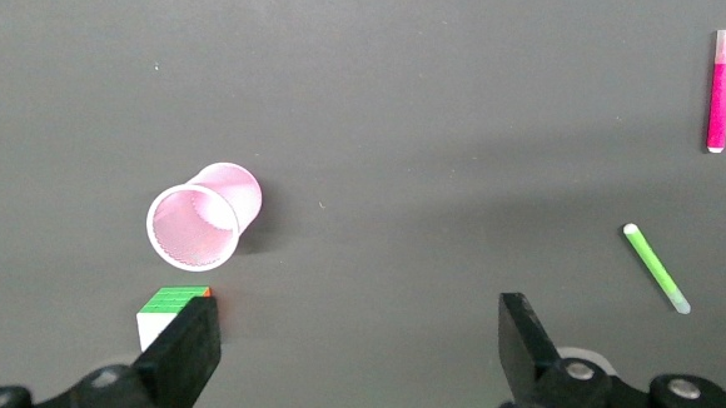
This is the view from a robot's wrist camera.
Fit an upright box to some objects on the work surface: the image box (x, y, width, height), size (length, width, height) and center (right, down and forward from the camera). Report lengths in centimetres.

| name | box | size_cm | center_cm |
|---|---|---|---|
| pink plastic cup | [146, 163, 116, 109] | [9.3, 8.8, 9.4] | [-16.2, 0.8, 53.5] |

